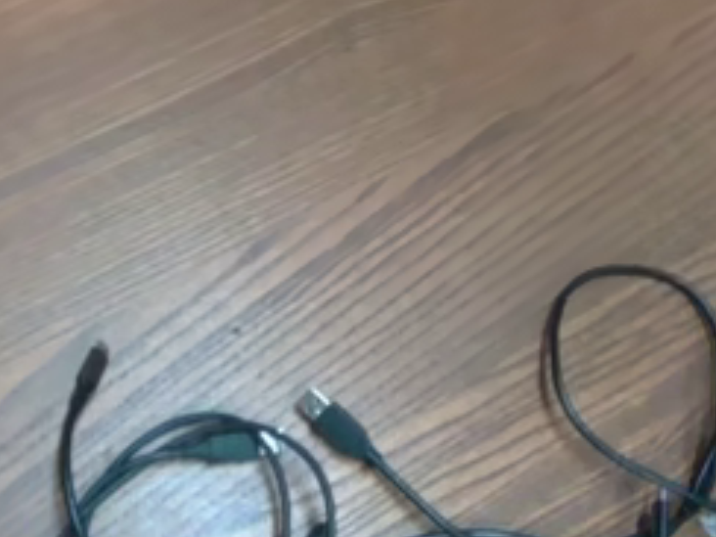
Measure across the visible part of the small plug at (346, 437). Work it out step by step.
Physical size ~ 4.7 cm
Endpoints: (303, 394), (372, 463)
Size in the image = sqrt((372 - 303)**2 + (463 - 394)**2) = 98 px
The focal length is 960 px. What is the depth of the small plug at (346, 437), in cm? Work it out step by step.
Distance = focal length * physical size / size in the image = 960 * 4.7 / 98 = 46.0 cm
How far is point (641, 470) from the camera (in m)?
0.46
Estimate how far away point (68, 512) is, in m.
0.44
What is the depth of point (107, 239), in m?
0.50
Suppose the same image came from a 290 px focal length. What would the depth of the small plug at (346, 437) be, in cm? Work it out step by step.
Distance = focal length * physical size / size in the image = 290 * 4.7 / 98 = 13.9 cm
